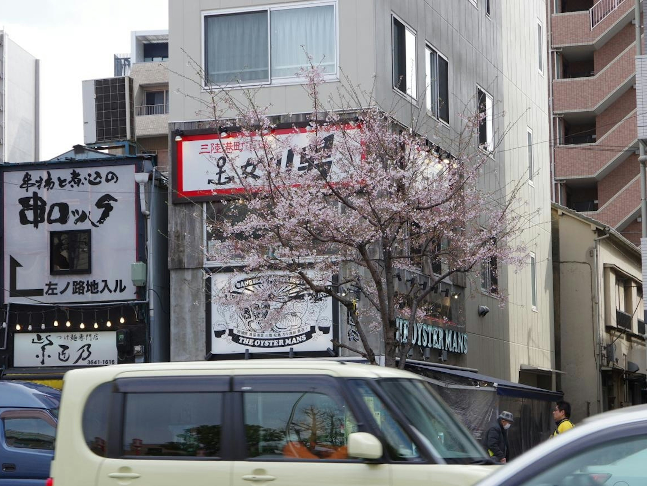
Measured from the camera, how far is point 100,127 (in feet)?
101

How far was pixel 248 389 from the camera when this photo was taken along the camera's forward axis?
8.23m

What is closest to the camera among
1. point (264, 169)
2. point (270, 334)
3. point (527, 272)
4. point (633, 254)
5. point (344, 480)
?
point (344, 480)

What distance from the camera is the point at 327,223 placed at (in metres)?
17.7

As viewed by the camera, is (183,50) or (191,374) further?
(183,50)

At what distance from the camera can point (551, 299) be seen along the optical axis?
35573 mm

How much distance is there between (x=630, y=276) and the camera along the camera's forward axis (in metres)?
39.5

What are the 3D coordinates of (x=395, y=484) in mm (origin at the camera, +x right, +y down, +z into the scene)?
(536, 1807, 7598)

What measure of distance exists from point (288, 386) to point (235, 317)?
13.6m

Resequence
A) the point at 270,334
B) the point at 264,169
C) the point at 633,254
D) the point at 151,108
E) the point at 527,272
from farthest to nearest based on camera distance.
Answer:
the point at 151,108 → the point at 633,254 → the point at 527,272 → the point at 270,334 → the point at 264,169

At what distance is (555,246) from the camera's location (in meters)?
36.9

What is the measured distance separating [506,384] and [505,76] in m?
13.0

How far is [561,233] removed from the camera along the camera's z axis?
36.8m

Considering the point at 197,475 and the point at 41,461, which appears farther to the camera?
the point at 41,461

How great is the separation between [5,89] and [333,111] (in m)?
44.4

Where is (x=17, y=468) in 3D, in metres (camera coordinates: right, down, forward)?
(-4.12, 3.04, 13.73)

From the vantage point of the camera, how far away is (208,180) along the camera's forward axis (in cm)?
2191

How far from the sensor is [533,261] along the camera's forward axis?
108ft

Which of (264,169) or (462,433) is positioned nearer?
(462,433)

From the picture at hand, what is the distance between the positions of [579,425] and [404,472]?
11.4 ft

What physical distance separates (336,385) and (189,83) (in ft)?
51.2

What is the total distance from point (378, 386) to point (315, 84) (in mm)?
12257

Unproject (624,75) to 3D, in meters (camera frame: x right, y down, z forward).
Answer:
(13.22, -7.34, 44.60)
